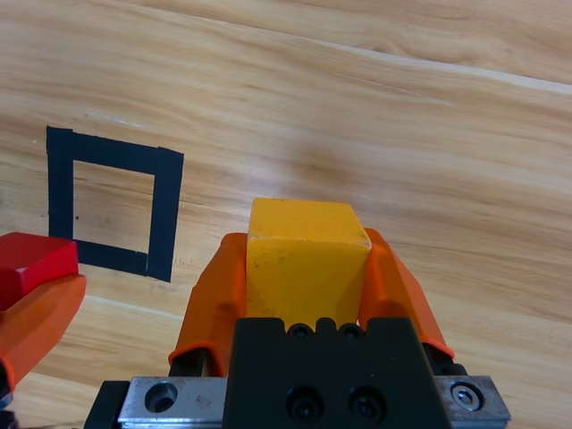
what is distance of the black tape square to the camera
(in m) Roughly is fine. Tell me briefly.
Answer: Roughly 0.25 m.
